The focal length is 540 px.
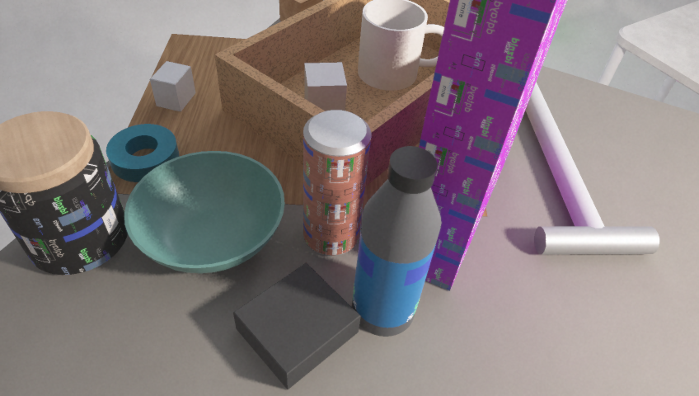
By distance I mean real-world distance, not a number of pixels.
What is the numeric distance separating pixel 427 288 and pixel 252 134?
0.871 ft

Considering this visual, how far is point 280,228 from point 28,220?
0.684 feet

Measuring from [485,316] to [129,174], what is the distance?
36.7 cm

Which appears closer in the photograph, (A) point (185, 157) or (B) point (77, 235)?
(B) point (77, 235)

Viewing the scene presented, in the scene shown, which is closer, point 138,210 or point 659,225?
point 138,210

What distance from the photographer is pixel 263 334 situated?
1.347 ft

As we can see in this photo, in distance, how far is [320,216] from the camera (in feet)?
1.497

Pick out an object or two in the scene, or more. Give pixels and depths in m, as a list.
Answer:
- bowl [204,211]: 0.519 m
- jar [58,193]: 0.399 m
- can [334,180]: 0.420 m

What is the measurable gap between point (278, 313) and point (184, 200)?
0.546 ft

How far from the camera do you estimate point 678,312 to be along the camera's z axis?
481 mm

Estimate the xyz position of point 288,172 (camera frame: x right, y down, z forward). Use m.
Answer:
(-0.065, -0.027, 0.567)

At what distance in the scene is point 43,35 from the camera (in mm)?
1938

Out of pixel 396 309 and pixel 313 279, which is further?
pixel 313 279

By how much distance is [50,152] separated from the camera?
1.315 ft

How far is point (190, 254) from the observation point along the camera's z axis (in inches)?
19.06

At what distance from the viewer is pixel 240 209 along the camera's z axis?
52.3cm

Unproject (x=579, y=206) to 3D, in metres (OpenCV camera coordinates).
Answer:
(0.227, 0.009, 0.529)

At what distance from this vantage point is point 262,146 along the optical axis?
59.2 centimetres
